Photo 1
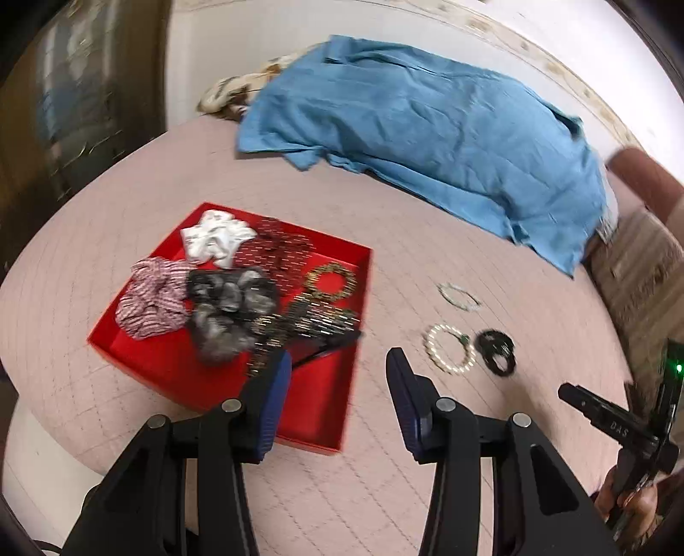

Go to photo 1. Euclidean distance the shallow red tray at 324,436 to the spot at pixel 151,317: 18.9 centimetres
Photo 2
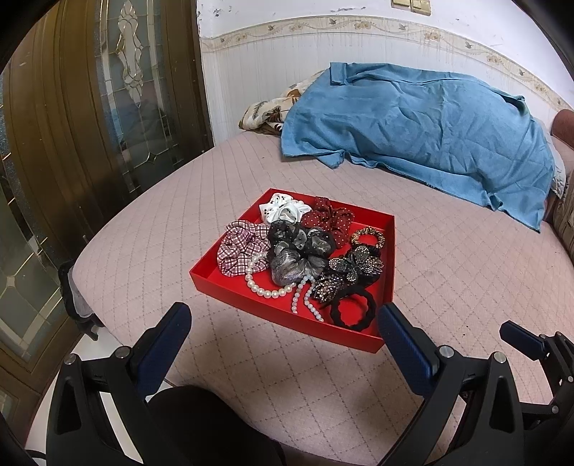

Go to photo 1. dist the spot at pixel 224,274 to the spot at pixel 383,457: 21.3 centimetres
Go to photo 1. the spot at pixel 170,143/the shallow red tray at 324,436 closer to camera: The shallow red tray at 324,436
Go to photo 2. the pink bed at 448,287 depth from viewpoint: 26.6 centimetres
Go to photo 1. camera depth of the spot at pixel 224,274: 21.5 centimetres
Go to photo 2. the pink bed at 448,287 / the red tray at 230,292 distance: 31.7 centimetres
